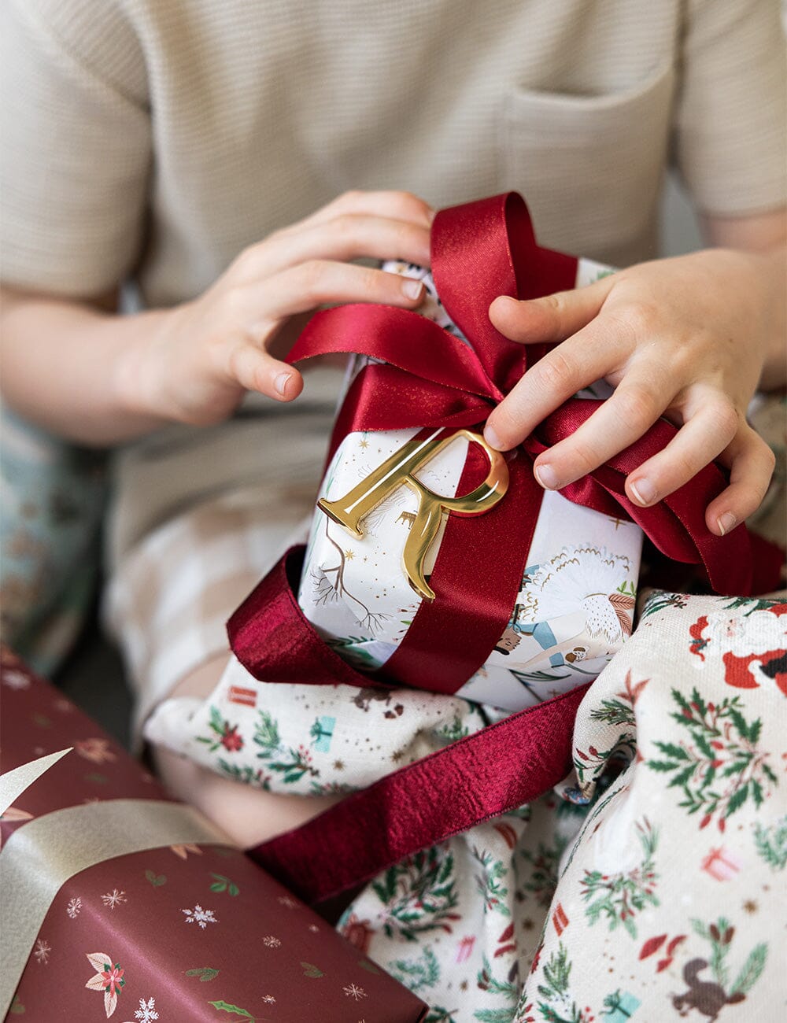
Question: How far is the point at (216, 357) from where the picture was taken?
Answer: The depth is 559 millimetres.

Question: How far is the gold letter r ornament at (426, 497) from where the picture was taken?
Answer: The depth is 474 millimetres.

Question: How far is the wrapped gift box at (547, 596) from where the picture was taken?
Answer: The depth is 473 millimetres.

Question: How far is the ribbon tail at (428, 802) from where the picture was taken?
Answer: The depth is 498 millimetres.

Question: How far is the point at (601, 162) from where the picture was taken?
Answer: The depth is 663 millimetres.

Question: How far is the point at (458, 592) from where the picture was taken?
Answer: The depth is 468 millimetres.

